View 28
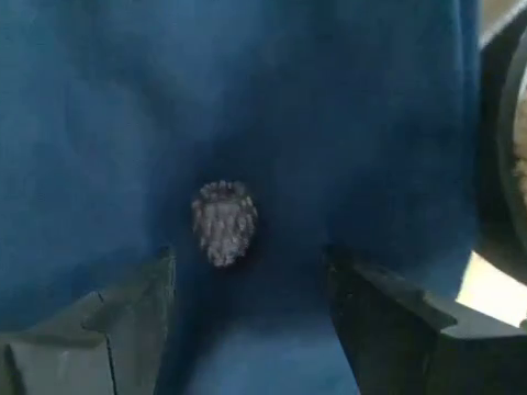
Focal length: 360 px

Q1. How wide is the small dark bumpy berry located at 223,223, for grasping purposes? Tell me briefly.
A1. My estimate is 21 mm.

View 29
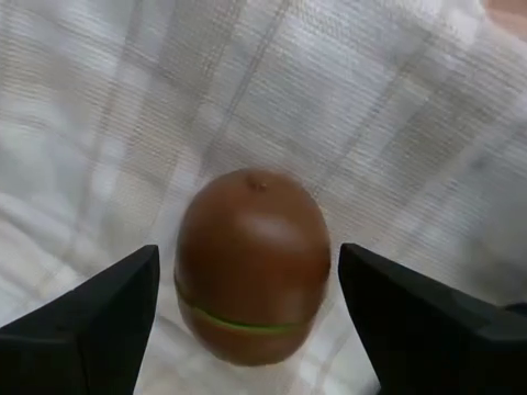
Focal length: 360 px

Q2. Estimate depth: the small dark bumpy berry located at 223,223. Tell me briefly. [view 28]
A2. It's roughly 109 mm from the lens.

